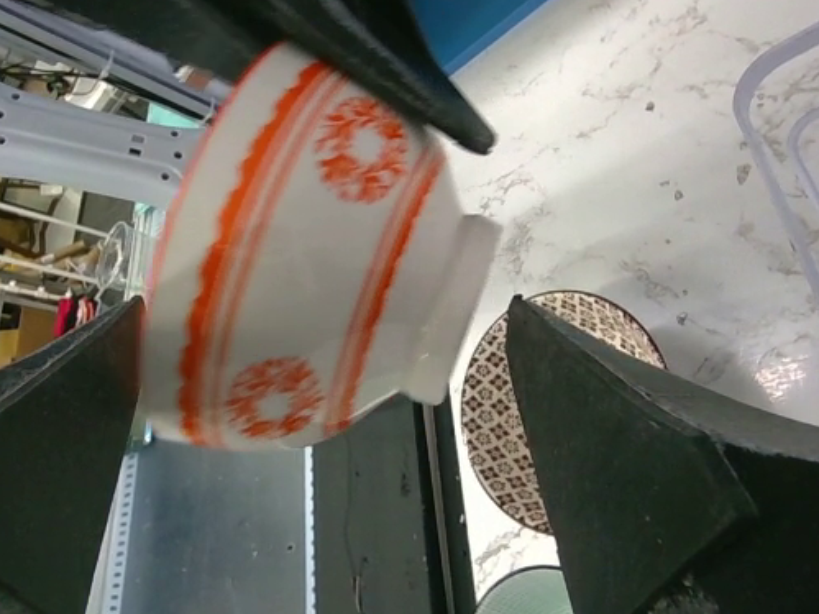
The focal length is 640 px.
To tow the dish rack near (x=798, y=92) further from the centre of the photo, which side of it should the rope be tied to, right or left?
right
Someone sees this photo directly on a screen. Which half, left or right, should they look at to find the part of the dish rack near (x=798, y=92)?
right
